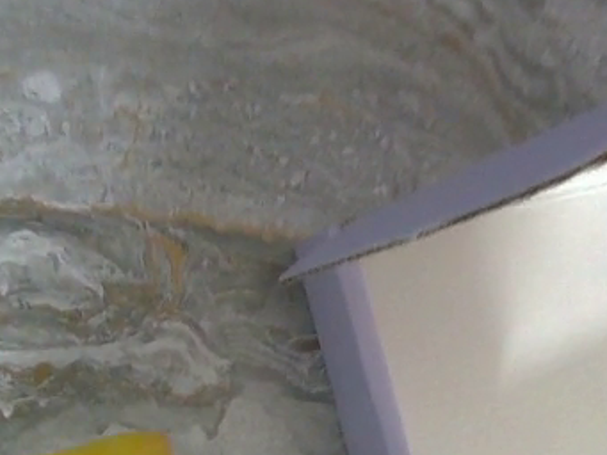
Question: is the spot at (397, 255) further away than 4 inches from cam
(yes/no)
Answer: yes

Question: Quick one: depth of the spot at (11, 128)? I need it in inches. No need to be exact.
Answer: 8

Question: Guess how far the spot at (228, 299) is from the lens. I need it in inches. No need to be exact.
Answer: 9

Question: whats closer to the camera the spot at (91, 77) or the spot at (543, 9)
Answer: spot at (91, 77)

